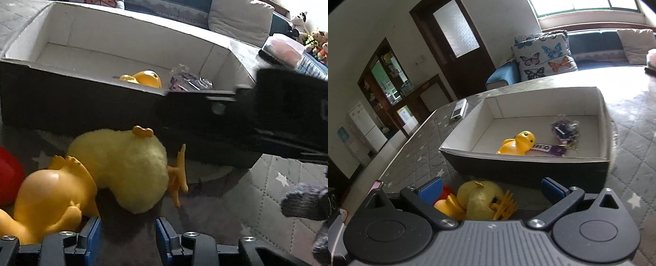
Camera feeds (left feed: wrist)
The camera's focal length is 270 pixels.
Operator: Estimate depth: the dark cardboard box at 55,101. I need it in inches.
Robot: 8.2 inches.
Operator: How far off is the orange rubber duck at 45,208 from whoever took this picture in inches?
Robot: 5.4 inches.
Operator: From this vantage point, how far off is point 110,13 in inches?
Robot: 13.4 inches.
